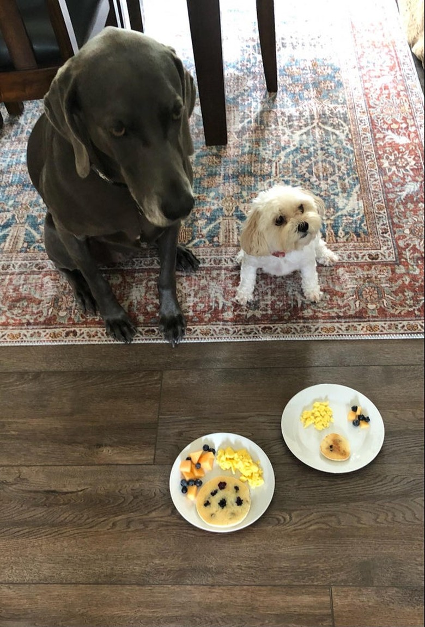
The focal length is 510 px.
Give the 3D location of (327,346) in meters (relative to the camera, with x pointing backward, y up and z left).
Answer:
(-1.52, -0.10, -0.34)

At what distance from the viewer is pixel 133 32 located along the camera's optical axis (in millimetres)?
1082

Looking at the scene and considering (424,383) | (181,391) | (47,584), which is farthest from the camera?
(181,391)

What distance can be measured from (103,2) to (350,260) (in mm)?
1223

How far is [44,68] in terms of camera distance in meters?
1.55

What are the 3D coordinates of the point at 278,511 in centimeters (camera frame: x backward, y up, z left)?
(-129, -50, -17)

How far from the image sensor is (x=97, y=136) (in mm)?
1093

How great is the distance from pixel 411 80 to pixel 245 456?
1.64 meters

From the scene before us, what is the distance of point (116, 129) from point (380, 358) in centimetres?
95

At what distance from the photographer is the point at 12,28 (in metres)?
1.42

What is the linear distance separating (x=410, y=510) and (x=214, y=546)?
0.48 m

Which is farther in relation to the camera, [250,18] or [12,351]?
[250,18]

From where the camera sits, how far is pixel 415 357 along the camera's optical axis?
1.30m

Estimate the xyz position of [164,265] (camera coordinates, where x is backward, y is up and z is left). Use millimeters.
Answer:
(-1540, 146, 146)

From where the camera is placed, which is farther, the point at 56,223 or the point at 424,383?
the point at 56,223

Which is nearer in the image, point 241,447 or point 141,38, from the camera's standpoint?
point 141,38

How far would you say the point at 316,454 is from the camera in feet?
4.33

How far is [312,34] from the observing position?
233 centimetres

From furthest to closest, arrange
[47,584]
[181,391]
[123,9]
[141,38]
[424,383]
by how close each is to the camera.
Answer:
[123,9] > [181,391] > [47,584] > [141,38] > [424,383]

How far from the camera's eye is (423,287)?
129 cm

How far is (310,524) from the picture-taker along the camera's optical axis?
4.18 ft

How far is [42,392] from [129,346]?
0.29 meters

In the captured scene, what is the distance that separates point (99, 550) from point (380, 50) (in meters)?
2.20
